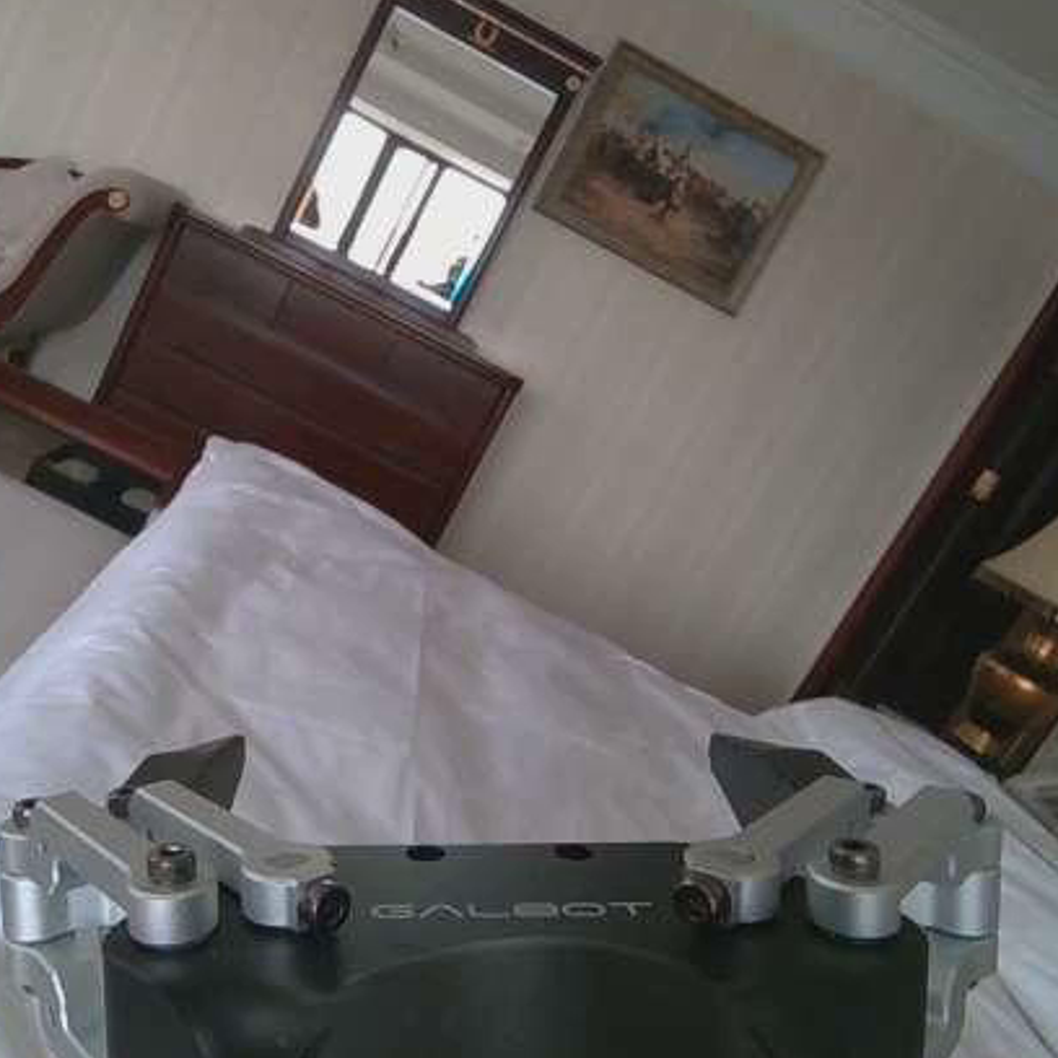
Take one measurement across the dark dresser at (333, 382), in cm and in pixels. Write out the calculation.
Real span ≈ 113.9 cm
Edges: (137, 301), (487, 446)
Span in the image = √((487 - 137)² + (446 - 301)²) = 379 px
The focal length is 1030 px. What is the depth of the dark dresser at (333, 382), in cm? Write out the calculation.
Distance from the camera = focal length × real span / span in the image = 1030 × 113.9 / 379 = 309.5 cm
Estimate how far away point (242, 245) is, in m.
3.007
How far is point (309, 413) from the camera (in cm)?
313.3
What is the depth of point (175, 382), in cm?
310.0
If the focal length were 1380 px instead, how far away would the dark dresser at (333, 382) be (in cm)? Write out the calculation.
Distance from the camera = focal length × real span / span in the image = 1380 × 113.9 / 379 = 414.7 cm
